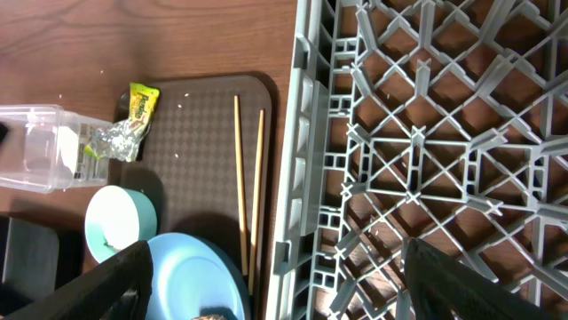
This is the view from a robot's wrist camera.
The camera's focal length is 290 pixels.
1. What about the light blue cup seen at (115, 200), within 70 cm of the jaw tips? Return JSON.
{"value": true}
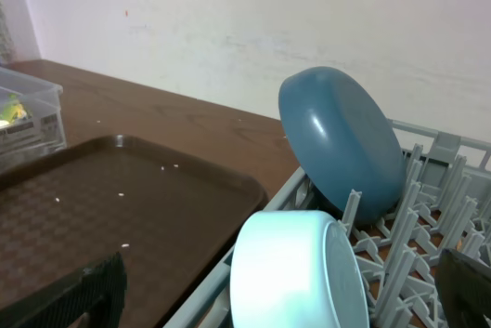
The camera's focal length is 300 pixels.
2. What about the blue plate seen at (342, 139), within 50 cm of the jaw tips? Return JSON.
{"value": true}
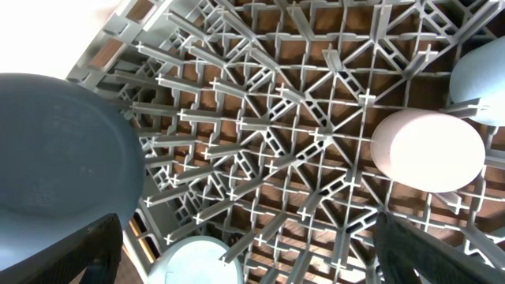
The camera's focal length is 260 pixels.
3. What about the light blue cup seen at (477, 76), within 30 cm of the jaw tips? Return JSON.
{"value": true}
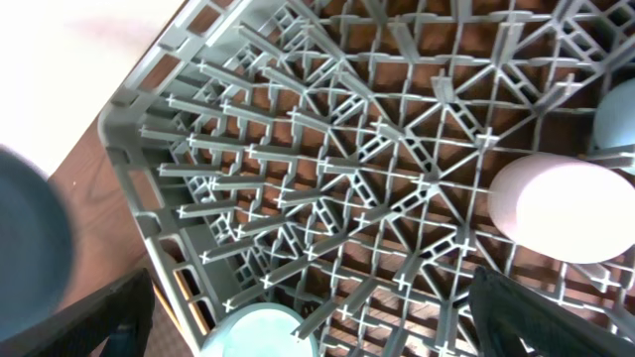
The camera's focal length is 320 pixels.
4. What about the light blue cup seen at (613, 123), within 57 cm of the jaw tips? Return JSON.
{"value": true}
